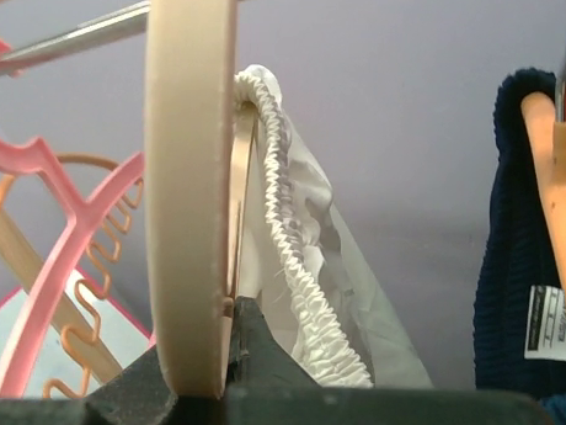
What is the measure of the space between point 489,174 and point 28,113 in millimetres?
574

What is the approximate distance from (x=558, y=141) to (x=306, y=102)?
0.309 metres

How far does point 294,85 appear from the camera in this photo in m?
0.443

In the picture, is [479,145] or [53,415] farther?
[479,145]

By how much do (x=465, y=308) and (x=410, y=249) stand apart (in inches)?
2.98

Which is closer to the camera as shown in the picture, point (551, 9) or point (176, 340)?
point (176, 340)

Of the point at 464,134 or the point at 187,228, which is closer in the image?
the point at 187,228

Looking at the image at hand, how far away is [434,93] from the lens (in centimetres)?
38.3

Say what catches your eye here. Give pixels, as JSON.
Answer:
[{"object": "hanger", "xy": [193, 166]}]

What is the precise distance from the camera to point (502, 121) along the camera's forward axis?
0.218m

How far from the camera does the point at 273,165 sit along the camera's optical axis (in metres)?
0.197

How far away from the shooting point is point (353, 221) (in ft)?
1.638

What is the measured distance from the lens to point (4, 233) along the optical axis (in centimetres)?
39.1

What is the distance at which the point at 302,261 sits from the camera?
188mm

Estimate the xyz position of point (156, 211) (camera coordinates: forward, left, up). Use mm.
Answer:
(61, 15, 0)

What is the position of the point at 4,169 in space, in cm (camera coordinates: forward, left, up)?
(27.9, 15.0, 2.3)

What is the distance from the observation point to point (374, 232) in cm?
49.4

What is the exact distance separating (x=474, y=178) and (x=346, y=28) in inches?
5.63
